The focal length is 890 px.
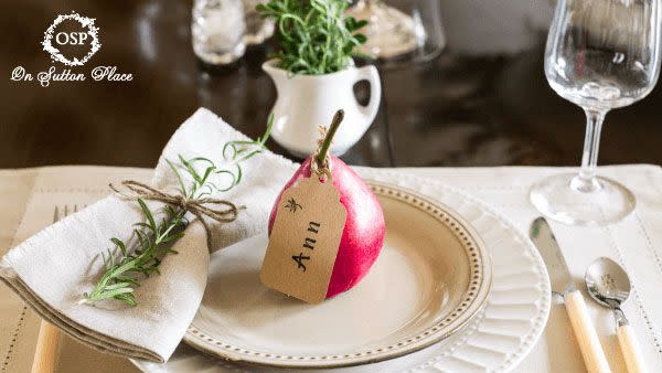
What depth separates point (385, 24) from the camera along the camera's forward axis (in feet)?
4.84

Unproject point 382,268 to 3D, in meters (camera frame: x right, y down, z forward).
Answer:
(0.05, 0.08, 0.82)

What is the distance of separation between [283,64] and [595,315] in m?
0.48

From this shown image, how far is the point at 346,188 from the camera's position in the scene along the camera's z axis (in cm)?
74

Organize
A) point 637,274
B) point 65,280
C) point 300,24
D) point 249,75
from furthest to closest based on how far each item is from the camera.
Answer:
1. point 249,75
2. point 300,24
3. point 637,274
4. point 65,280

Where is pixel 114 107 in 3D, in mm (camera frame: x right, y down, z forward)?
(-298, -109, 1227)

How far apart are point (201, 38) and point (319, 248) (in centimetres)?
67

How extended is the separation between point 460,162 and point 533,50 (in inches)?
14.8

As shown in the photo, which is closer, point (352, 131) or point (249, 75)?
point (352, 131)

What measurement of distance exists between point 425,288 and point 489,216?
0.12 m

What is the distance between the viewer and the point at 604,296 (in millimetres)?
826

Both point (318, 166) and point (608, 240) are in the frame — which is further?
point (608, 240)

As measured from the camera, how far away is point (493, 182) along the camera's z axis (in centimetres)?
103

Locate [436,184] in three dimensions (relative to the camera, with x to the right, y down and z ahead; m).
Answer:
(0.11, 0.00, 0.92)

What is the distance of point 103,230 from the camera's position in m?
0.73

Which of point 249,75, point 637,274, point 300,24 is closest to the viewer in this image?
point 637,274

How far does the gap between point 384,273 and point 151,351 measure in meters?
0.25

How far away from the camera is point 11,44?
1.41 meters

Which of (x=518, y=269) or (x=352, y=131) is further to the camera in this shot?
(x=352, y=131)

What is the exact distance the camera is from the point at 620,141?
1.14 m

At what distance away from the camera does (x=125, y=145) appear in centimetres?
113

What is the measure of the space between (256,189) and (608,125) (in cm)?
55

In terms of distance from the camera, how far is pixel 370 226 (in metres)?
0.76
